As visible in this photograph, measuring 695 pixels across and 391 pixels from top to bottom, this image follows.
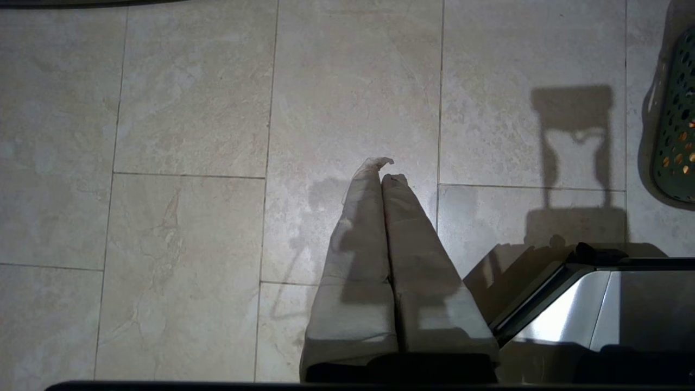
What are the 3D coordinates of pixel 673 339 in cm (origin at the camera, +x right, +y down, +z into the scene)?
(38.0, 16.3, 40.5)

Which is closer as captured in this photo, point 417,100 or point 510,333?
point 510,333

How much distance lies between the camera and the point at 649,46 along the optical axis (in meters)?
0.663

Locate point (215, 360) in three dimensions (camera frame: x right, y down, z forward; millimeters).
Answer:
(-276, 341, 737)

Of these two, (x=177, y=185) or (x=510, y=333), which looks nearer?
(x=510, y=333)

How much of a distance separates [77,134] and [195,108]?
28.9cm

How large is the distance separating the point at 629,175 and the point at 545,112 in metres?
0.191

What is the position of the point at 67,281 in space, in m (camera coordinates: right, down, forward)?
(-0.626, 0.185, 0.784)

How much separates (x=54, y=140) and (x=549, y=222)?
42.45 inches

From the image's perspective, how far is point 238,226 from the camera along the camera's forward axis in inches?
29.33

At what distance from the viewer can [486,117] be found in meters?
0.693

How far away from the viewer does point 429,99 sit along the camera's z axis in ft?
2.332

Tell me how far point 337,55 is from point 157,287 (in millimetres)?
630

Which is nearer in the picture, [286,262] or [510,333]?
[510,333]

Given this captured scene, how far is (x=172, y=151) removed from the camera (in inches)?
30.27

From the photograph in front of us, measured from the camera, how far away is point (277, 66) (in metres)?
0.754

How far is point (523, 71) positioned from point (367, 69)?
30.8 centimetres

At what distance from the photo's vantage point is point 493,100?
694 millimetres

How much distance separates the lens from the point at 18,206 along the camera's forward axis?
81.0 cm

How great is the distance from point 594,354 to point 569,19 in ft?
2.031

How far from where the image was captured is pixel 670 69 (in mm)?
652
